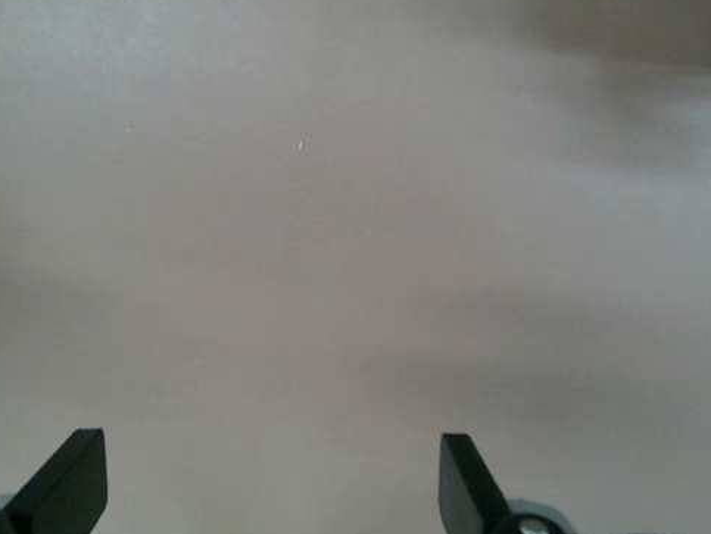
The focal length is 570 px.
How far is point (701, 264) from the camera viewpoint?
59.8cm

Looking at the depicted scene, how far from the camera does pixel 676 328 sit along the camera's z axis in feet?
2.013

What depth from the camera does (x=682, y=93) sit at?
1.830 feet

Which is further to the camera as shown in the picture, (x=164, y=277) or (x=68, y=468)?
(x=164, y=277)

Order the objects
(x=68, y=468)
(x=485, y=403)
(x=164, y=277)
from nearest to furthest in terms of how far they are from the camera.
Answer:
1. (x=68, y=468)
2. (x=164, y=277)
3. (x=485, y=403)

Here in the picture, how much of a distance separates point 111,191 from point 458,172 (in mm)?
352

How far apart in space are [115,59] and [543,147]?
43.0 cm

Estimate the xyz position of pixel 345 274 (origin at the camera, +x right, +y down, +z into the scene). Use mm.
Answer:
(-12, 7, 591)

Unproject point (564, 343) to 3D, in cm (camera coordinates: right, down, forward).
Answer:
(21.7, 7.9, 61.4)

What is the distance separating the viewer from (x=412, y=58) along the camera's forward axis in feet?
1.780

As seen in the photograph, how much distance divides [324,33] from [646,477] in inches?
22.96

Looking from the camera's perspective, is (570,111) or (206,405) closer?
(570,111)

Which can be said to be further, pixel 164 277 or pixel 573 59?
pixel 164 277

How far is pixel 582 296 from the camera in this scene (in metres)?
0.603

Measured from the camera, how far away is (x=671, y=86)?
1.824ft

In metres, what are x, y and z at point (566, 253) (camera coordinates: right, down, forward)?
(0.212, -0.014, 0.592)

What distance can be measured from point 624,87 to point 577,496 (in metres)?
0.438

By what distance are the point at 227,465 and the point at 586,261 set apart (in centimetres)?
44.4

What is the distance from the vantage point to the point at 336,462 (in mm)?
641

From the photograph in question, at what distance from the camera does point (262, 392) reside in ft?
2.031

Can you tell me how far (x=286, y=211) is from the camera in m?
0.574

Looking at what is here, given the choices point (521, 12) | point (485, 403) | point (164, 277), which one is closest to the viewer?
point (521, 12)

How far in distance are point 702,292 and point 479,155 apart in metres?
0.272
